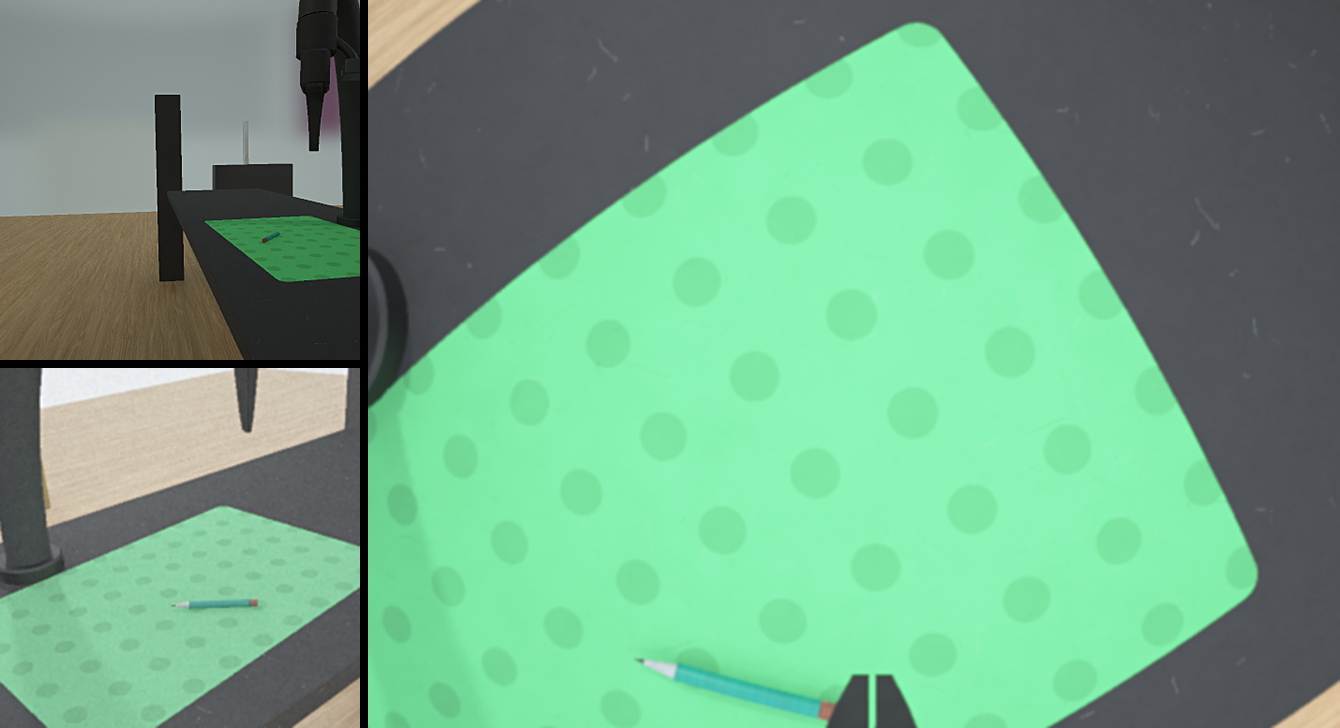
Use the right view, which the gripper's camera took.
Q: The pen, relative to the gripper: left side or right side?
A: left
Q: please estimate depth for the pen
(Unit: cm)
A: 29.8 cm
